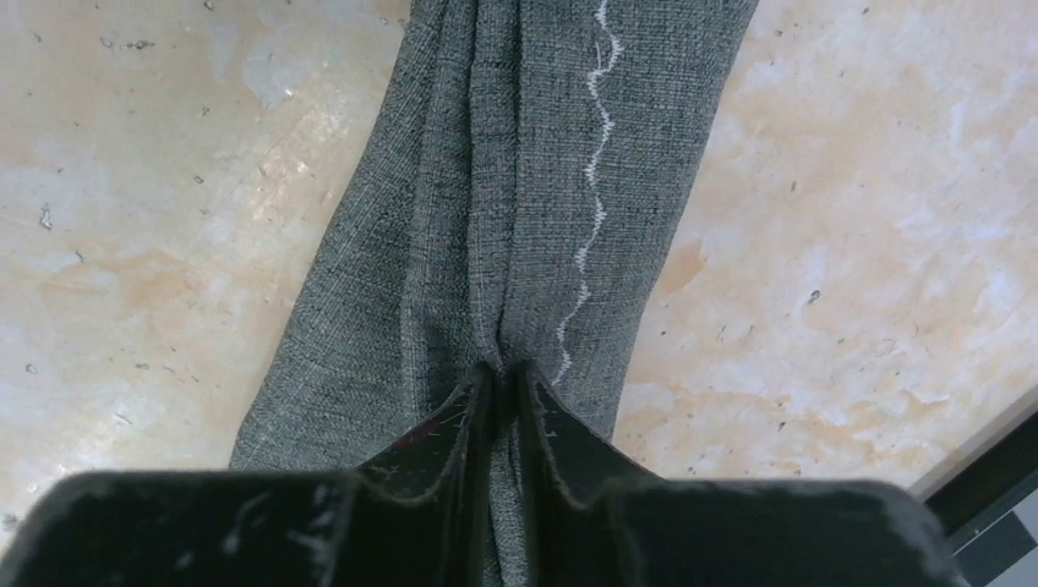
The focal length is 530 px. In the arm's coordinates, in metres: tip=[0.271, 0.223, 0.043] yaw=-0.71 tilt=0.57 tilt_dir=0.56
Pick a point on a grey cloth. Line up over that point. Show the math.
Grey cloth: at (491, 253)
Going straight down, the gripper lands at: (490, 332)
Gap right in the picture ~ -0.003 m
Gap up in the picture ~ 0.034 m
Picture right, in the arm's axes = (cos(yaw), sin(yaw)) = (cos(-0.71), sin(-0.71)) = (0.758, -0.652)
Picture up, in the arm's axes = (-sin(yaw), cos(yaw)) = (0.652, 0.758)
Move = gap right * picture right + gap up * picture up = -0.003 * (0.758, -0.652) + 0.034 * (0.652, 0.758) = (0.020, 0.028) m
New position = tip + move = (0.271, 0.223) + (0.020, 0.028) = (0.291, 0.251) m
Length of the move = sqrt(0.020**2 + 0.028**2) = 0.034 m
Lined up to begin with (within 0.02 m)? 0.034 >= 0.02, so no
